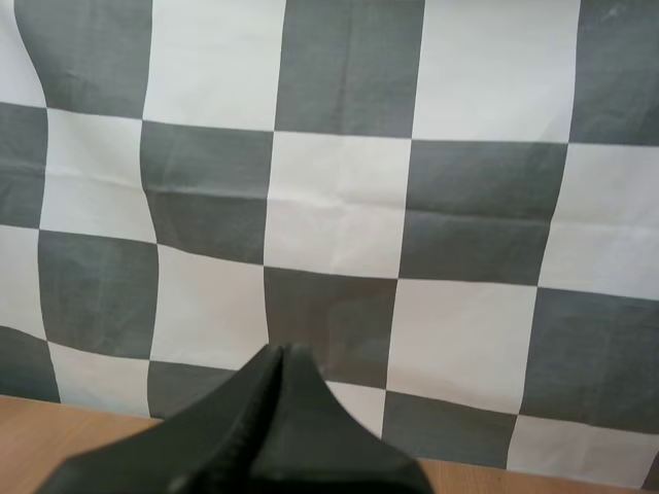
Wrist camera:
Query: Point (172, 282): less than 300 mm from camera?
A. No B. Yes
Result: A
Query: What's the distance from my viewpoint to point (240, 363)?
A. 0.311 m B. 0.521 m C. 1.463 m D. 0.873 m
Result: B
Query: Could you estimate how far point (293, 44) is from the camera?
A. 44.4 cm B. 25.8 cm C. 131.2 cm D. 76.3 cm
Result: A
